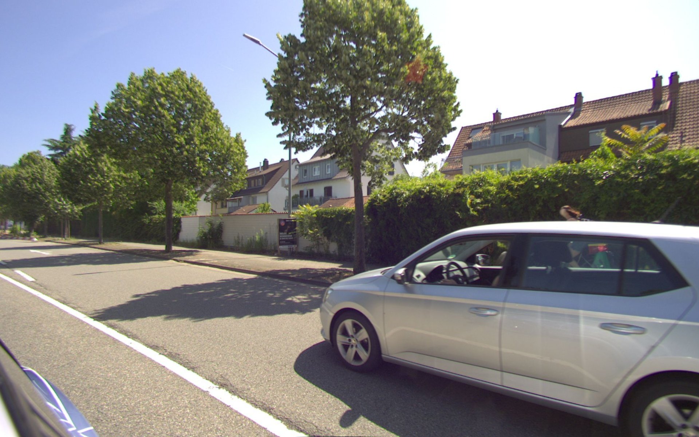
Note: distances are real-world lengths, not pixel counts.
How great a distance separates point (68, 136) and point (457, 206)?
245 feet

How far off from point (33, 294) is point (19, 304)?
1.23 meters

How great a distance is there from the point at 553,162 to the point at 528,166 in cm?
518

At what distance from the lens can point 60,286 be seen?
9943 millimetres

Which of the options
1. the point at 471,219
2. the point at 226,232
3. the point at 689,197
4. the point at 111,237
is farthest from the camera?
the point at 111,237

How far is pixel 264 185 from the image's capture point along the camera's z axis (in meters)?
53.9

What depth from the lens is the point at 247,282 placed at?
10.6m

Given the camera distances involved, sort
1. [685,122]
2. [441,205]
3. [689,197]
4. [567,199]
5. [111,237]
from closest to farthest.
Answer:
[689,197], [567,199], [441,205], [685,122], [111,237]

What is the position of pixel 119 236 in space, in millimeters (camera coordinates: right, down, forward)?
(-20983, 1714, 34024)

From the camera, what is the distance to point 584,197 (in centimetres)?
805

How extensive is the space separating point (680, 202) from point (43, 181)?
5401 centimetres

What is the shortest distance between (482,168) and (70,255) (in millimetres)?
27555

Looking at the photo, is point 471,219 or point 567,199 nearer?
point 567,199

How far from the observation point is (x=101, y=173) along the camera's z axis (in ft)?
79.4

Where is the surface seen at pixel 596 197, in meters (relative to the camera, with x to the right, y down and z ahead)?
(5.37, -0.40, 7.74)

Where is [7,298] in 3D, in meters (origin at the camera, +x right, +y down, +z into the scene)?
(-7.66, 1.80, 8.26)

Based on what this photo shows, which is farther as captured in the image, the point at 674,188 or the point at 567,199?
the point at 567,199

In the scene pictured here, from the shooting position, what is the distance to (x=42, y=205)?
40759 mm

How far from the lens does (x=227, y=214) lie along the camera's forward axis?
60.9 m

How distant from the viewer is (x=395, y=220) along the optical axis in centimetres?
1164

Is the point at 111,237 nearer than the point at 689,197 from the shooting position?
No

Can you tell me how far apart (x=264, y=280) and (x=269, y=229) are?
24.3 feet

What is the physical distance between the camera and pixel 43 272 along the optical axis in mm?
13248
